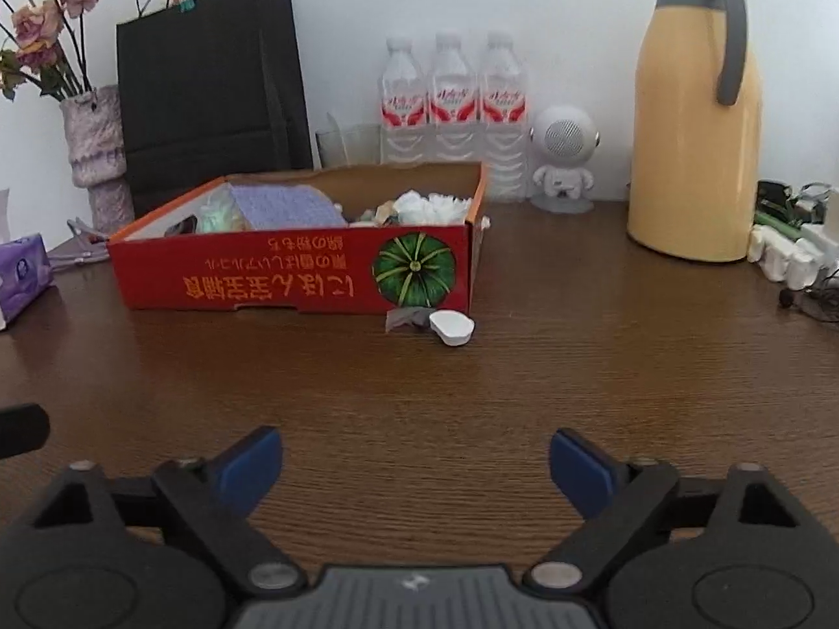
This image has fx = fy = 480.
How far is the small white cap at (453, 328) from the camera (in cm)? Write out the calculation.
Real size ≈ 2.8 cm
Edges: (431, 328), (473, 328)
Size in the image = 473 - 431 = 42 px
Distance from the camera = focal length * real size / size in the image = 480 * 2.8 / 42 = 32.0 cm
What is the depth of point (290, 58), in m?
0.554
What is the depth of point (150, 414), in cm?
26.3
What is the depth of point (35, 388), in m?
0.289
